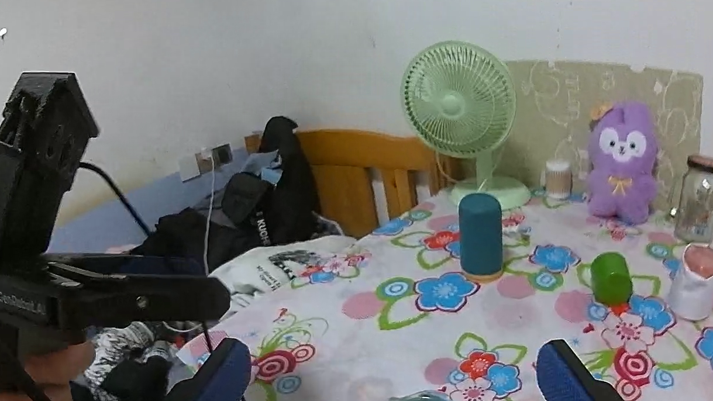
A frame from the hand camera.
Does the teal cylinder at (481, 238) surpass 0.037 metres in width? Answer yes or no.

yes

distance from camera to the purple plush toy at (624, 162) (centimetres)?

53.2 centimetres

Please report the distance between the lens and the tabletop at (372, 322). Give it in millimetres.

429 millimetres

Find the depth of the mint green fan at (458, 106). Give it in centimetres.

57.6 centimetres

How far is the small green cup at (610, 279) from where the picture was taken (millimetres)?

365 millimetres

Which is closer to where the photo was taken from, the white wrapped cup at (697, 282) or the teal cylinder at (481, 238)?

the white wrapped cup

